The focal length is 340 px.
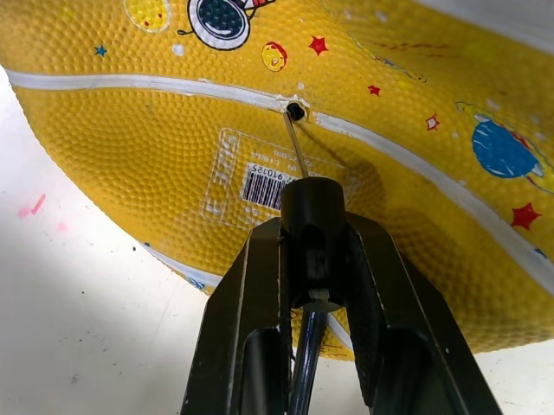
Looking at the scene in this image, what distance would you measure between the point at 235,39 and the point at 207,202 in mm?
51

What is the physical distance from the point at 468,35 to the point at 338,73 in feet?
0.13

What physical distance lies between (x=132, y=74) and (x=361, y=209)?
8.2cm

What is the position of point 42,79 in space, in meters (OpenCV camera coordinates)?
(-0.069, -0.037, 0.099)

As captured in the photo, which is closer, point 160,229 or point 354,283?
point 354,283

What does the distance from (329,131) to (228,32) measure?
4.2 centimetres

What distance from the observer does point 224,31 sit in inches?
3.86

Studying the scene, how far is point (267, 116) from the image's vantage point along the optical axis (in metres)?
0.11

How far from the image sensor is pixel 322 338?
0.317 ft

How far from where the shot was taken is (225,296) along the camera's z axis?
0.07m

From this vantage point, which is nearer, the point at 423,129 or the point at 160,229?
the point at 423,129

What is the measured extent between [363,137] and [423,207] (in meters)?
0.03

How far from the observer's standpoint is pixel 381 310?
6.2cm

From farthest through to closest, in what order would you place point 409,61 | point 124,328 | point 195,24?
point 124,328 → point 195,24 → point 409,61

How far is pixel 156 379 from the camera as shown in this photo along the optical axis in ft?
0.61

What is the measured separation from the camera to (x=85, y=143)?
4.29 inches

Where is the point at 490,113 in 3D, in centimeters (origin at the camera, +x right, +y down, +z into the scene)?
(4.7, -2.0, 7.5)

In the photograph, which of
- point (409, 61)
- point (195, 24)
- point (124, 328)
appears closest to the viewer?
point (409, 61)

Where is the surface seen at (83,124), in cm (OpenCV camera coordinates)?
(-6.1, -2.5, 10.8)

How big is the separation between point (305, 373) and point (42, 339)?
18.0 cm

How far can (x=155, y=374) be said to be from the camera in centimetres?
18.6

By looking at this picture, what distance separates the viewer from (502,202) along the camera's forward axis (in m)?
0.08

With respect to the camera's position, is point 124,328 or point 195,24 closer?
point 195,24
